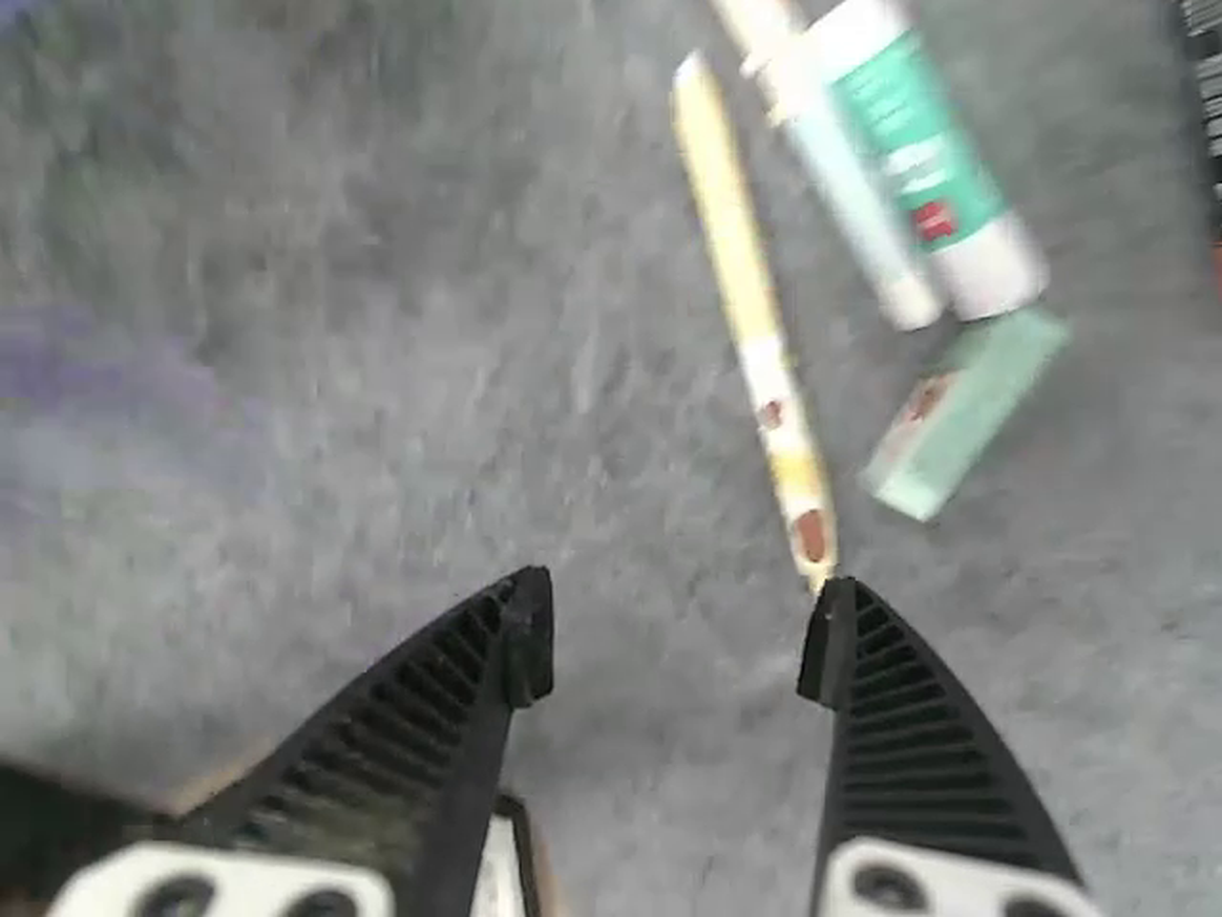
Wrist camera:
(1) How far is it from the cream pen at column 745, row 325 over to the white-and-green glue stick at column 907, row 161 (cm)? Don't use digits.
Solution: Five centimetres.
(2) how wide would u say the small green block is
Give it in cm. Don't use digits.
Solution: Two centimetres.
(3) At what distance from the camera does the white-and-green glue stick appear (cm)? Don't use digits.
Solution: Twenty-one centimetres.
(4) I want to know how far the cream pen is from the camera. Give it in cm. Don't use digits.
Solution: Twenty-three centimetres.
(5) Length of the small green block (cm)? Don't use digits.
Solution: Six centimetres.
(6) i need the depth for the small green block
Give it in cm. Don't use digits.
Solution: Twenty-two centimetres.
